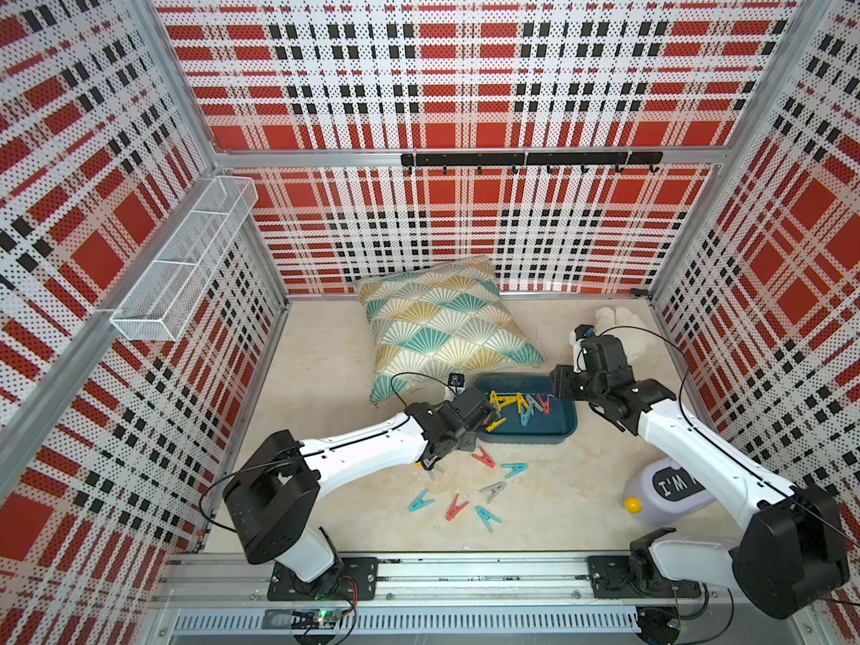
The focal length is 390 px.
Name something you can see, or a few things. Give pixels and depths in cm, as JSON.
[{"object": "white wire mesh shelf", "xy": [163, 301], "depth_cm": 70.6}, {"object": "metal base rail", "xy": [423, 600], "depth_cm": 73.6}]
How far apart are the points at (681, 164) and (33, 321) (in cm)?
126.9
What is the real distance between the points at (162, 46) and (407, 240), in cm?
63.8
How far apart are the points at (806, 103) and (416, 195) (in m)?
0.818
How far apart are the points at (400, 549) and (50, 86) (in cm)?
94.4
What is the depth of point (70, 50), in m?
0.591
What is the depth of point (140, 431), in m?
0.714
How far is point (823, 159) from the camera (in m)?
0.711
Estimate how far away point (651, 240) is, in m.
1.127
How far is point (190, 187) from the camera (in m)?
0.857
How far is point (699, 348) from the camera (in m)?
1.075
